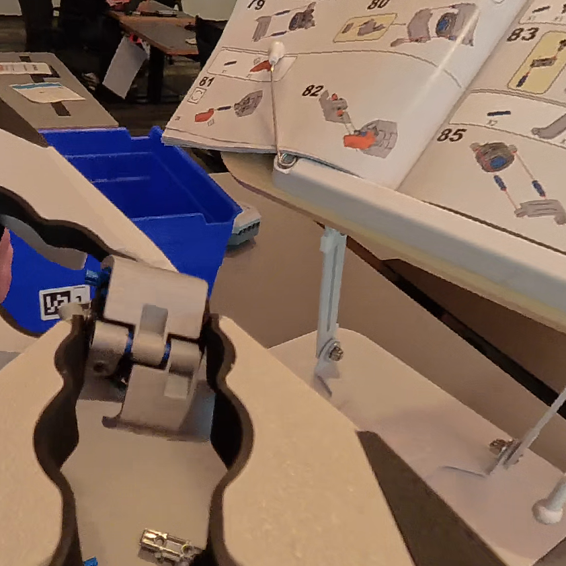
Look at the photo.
Query: Tell me the distance between the camera and the grey brick assembly @ <152, 342>.
(a) 0.250 meters
(b) 0.470 meters
(c) 0.070 meters
(d) 0.133 meters
Result: d
Query: Judge whether the spot at <395, 280> lies more than 1 meter away from the camera.
(a) No
(b) Yes
Result: a
Query: From the camera, how far is the spot at <459, 538>?
(a) 0.078 meters
(b) 0.047 meters
Result: a
Query: For this image, determine the depth of the spot at <376, 189>.
(a) 0.163 meters
(b) 0.294 meters
Result: b
Query: How far from the camera would you say the spot at <540, 513> is?
(a) 0.149 meters
(b) 0.246 meters
Result: b
Query: What is the distance between the camera and the spot at <78, 163>?
(a) 1.108 meters
(b) 2.214 meters
(c) 0.555 meters
(d) 0.278 meters
Result: c
